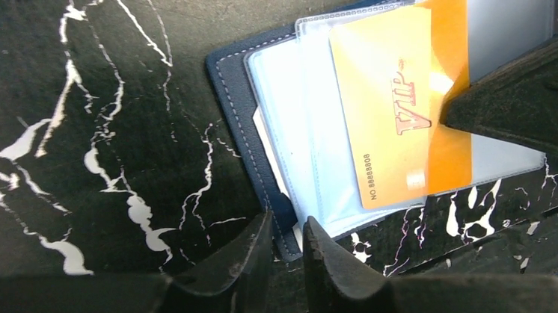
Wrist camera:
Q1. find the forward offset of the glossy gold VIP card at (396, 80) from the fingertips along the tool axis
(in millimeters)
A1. Approximately 39 millimeters.

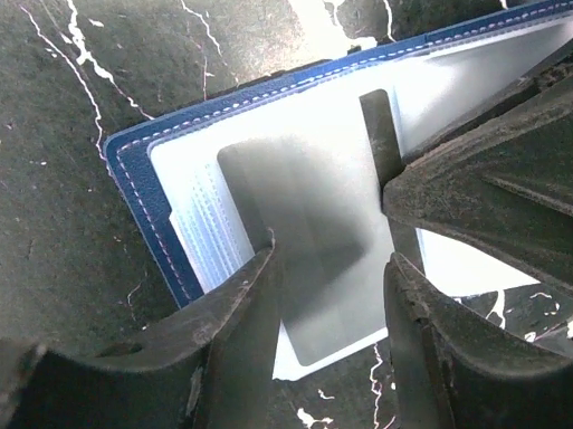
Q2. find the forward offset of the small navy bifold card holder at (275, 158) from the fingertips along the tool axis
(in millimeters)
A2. Approximately 20 millimeters.

